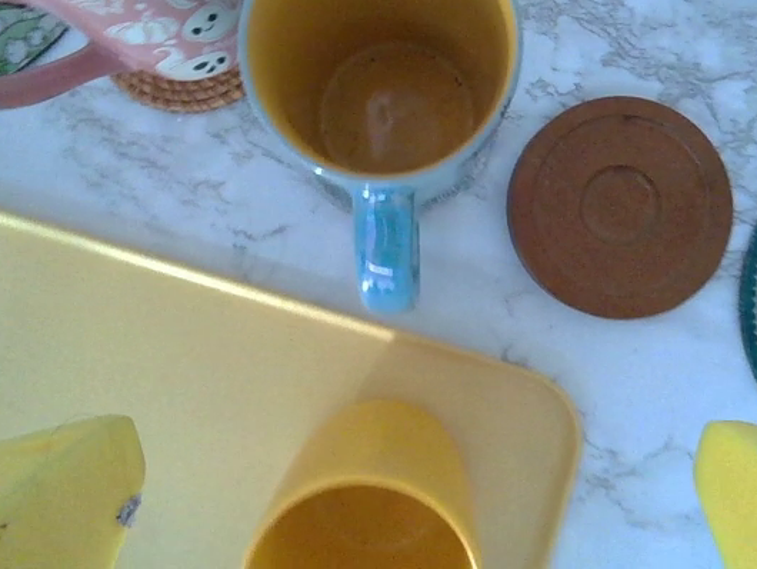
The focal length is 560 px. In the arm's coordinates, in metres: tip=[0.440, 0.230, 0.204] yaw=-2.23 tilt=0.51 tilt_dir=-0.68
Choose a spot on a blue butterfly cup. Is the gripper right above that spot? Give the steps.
Blue butterfly cup: at (376, 40)
Spot straight below the gripper: (417, 334)
Gap right in the picture: about -0.020 m
Gap up in the picture: about 0.138 m
Picture right, in the arm's axes = (cos(yaw), sin(yaw)) = (cos(-2.23), sin(-2.23)) = (-0.612, -0.790)
Picture up, in the arm's axes = (-sin(yaw), cos(yaw)) = (0.790, -0.612)
Move = gap right * picture right + gap up * picture up = -0.020 * (-0.612, -0.790) + 0.138 * (0.790, -0.612) = (0.121, -0.069) m
New position = tip + move = (0.440, 0.230) + (0.121, -0.069) = (0.561, 0.161) m
Length of the move = sqrt(0.121^2 + (-0.069)^2) = 0.139 m
Lined up (within 0.02 m)? 0.139 >= 0.02, so no
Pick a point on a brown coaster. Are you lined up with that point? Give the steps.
Brown coaster: at (620, 206)
Spot straight below the gripper: (417, 334)
Gap right in the picture: about 0.100 m
Gap up in the picture: about 0.062 m
Picture right, in the arm's axes = (cos(yaw), sin(yaw)) = (cos(-2.23), sin(-2.23)) = (-0.612, -0.790)
Picture up, in the arm's axes = (-sin(yaw), cos(yaw)) = (0.790, -0.612)
Move = gap right * picture right + gap up * picture up = 0.100 * (-0.612, -0.790) + 0.062 * (0.790, -0.612) = (-0.012, -0.117) m
New position = tip + move = (0.440, 0.230) + (-0.012, -0.117) = (0.428, 0.113) m
Length of the move = sqrt((-0.012)^2 + (-0.117)^2) = 0.118 m
Lined up (within 0.02 m)? 0.118 >= 0.02, so no
